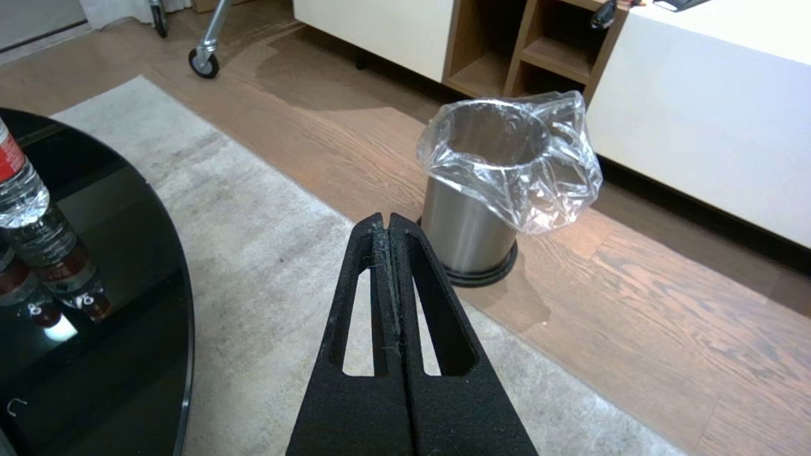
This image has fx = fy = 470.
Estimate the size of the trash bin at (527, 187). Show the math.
Actual size ≈ 30.7 cm
Opposite edges: (426, 196), (600, 182)
Size in the image = √((600 - 426)² + (196 - 182)²) = 175 px
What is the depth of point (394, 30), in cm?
130.9
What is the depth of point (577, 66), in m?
1.022
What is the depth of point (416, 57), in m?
1.315
